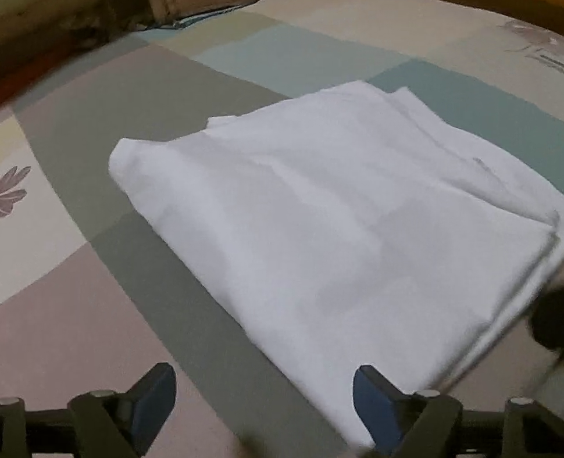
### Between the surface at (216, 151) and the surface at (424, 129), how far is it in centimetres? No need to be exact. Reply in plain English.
17 cm

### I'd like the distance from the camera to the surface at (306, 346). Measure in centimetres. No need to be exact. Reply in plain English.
I'd say 21 cm.

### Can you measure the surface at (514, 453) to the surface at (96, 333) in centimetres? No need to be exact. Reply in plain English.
Just about 25 cm.

